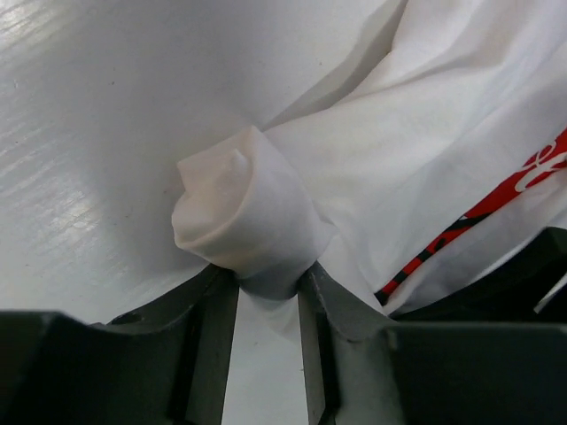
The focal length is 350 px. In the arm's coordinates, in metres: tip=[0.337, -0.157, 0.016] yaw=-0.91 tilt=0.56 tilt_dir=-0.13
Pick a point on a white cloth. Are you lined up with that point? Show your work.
White cloth: pixel (465, 97)
Spot straight below the gripper: (268, 255)
Offset right in the image ≈ 0.083 m
Offset up in the image ≈ 0.062 m
Image right, in the arm's axes = (cos(yaw), sin(yaw)) = (cos(-0.91), sin(-0.91)) = (0.614, -0.790)
Image up, in the arm's axes = (-sin(yaw), cos(yaw)) = (0.790, 0.614)
Move = offset right × image right + offset up × image up = 0.083 × (0.614, -0.790) + 0.062 × (0.790, 0.614) = (0.100, -0.028) m
Goal = tip + move = (0.337, -0.157) + (0.100, -0.028) = (0.437, -0.185) m
Distance to move = √(0.100² + (-0.028)²) = 0.104 m
Lined up (within 0.02 m)? 0.104 ≥ 0.02, so no
